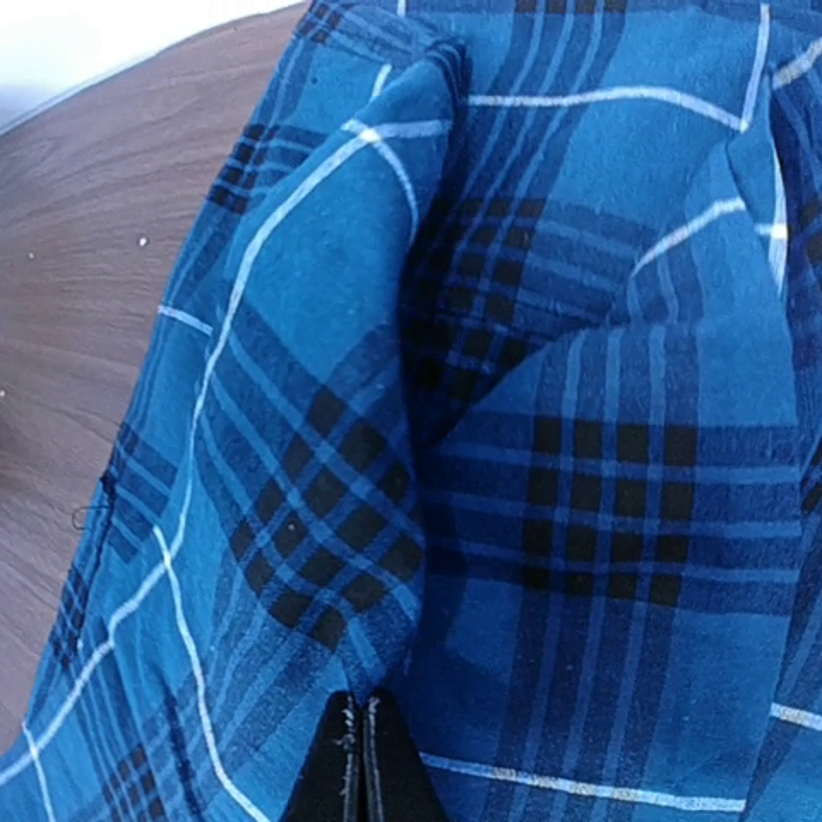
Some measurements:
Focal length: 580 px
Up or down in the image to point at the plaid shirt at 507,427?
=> up
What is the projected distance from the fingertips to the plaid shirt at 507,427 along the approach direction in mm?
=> 44
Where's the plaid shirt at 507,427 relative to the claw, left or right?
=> right
